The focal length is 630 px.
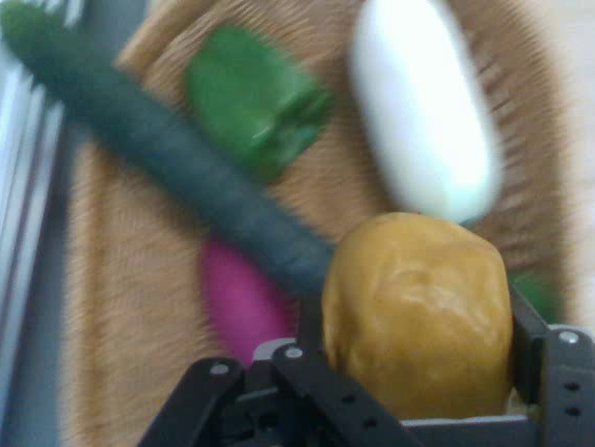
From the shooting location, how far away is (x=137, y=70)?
371mm

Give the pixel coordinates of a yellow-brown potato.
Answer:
(417, 315)

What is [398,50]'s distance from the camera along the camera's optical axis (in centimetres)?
32.7

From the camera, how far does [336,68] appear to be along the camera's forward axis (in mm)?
390

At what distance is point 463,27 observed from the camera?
0.359m

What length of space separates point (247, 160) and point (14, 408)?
0.855ft

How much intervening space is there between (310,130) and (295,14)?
8.1 cm

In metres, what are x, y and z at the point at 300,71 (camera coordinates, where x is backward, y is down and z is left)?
(-0.353, -0.086, -0.002)

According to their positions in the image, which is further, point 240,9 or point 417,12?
point 240,9

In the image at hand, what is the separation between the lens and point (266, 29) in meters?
0.396

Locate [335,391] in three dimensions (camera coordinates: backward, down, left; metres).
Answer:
(-0.115, 0.031, -0.007)

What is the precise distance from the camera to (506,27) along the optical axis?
13.22 inches

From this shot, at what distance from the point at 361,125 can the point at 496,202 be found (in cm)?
9.2

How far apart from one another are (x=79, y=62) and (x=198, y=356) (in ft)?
0.601

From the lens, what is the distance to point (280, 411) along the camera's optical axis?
5.23 inches

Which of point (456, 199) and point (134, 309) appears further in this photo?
point (134, 309)

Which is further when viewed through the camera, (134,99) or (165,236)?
(165,236)

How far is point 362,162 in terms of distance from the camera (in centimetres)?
37.8
